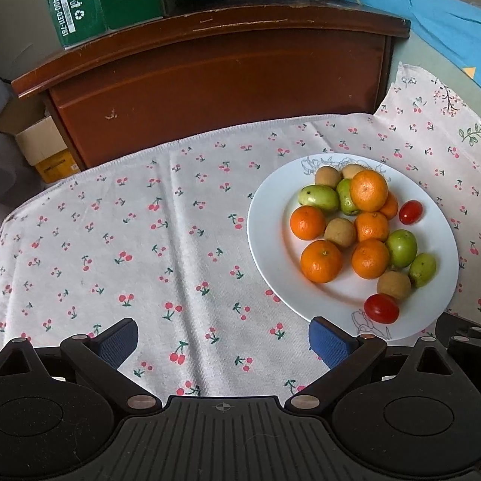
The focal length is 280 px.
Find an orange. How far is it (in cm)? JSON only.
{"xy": [320, 259], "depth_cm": 19.6}
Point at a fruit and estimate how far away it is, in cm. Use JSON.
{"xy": [308, 220], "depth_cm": 21.8}
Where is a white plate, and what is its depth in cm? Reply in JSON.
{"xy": [276, 250], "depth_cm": 22.5}
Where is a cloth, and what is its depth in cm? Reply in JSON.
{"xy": [141, 236], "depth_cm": 26.4}
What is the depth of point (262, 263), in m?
0.215
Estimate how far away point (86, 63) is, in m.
0.210
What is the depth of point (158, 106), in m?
0.291
